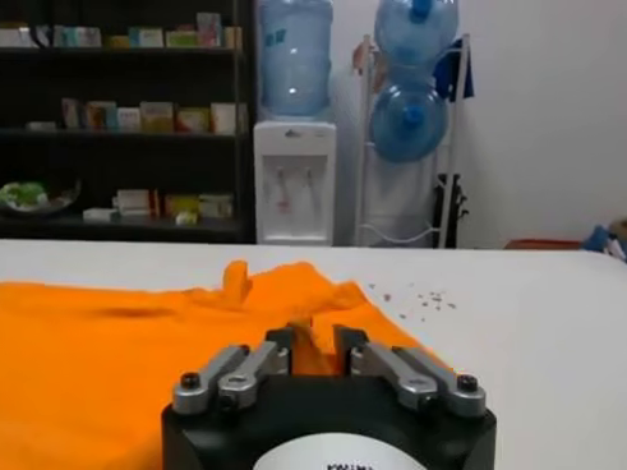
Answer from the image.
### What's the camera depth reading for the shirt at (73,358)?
Approx. 35.2 centimeters

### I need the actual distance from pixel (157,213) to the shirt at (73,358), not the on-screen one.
Approx. 161.8 centimeters

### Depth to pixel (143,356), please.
Approx. 35.7 centimeters

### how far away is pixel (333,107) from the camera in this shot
Approx. 181.2 centimeters

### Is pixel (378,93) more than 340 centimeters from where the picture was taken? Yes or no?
No

